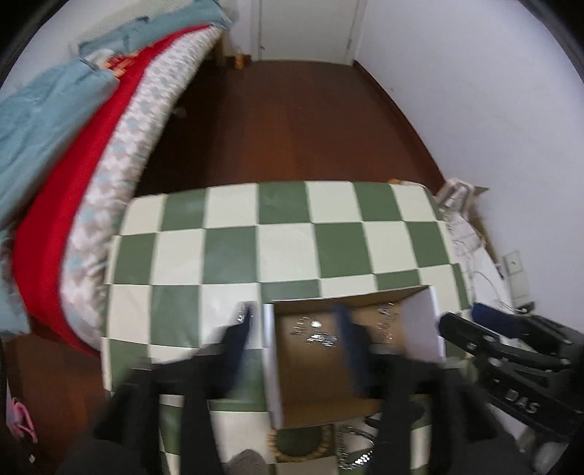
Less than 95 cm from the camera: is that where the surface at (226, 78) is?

no

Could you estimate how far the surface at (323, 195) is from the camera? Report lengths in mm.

335

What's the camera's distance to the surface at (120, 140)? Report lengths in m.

0.355

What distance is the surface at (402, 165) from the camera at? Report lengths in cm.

104.4

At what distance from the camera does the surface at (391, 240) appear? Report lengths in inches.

12.4

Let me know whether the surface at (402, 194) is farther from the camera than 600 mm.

no

